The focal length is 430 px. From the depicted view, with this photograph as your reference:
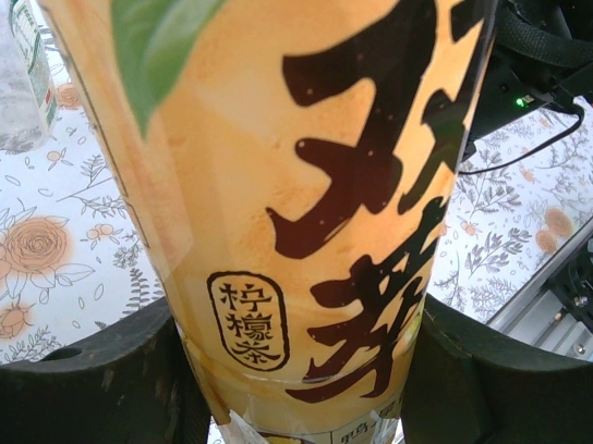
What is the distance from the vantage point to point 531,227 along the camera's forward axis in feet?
1.576

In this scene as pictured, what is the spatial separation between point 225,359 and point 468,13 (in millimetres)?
68

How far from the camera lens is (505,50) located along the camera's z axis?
21.8cm

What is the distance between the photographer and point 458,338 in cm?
8.2

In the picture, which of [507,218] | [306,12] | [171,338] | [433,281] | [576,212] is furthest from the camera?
[576,212]

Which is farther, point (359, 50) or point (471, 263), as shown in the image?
point (471, 263)

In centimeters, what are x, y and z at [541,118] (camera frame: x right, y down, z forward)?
(34.0, -14.5, 58.5)

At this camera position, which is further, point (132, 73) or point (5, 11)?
point (5, 11)

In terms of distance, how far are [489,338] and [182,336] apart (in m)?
0.061

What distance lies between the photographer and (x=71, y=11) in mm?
47

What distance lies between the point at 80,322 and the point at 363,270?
287mm

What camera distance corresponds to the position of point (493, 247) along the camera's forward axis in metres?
0.448

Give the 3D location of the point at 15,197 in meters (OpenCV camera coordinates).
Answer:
(-0.211, -0.018, 0.319)

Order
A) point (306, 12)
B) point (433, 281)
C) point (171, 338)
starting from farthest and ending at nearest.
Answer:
point (433, 281)
point (171, 338)
point (306, 12)

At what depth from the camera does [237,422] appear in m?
0.098

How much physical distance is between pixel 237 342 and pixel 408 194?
0.129 feet

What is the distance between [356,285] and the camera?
0.221 ft

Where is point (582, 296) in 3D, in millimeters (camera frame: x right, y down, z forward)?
(302, 79, 443)

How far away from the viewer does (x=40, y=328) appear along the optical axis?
0.940ft

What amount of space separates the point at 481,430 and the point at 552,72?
0.213 meters

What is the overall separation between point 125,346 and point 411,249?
2.03 inches

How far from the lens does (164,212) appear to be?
0.199ft
